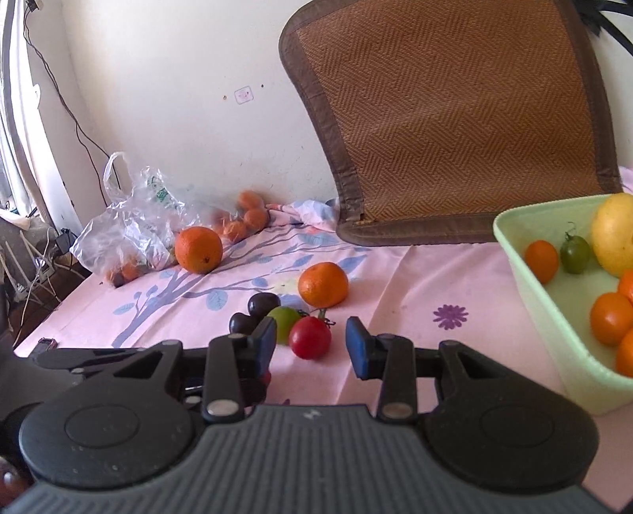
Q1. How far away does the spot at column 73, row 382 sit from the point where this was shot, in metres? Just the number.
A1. 0.111

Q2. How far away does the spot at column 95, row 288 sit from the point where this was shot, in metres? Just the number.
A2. 0.480

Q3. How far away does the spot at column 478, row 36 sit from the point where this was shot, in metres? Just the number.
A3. 0.214

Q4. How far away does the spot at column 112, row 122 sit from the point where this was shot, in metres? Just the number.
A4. 0.582

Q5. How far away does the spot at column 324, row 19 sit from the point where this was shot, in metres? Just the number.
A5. 0.283

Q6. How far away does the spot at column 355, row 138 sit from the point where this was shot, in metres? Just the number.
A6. 0.362

